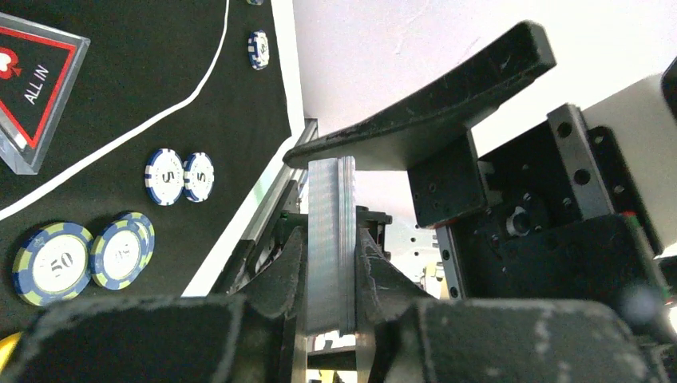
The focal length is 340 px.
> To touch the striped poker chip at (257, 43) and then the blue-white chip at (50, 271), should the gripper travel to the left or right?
left
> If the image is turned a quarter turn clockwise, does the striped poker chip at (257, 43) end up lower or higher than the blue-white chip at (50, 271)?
lower
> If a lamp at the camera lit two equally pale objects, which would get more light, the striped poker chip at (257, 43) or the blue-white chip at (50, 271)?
the blue-white chip
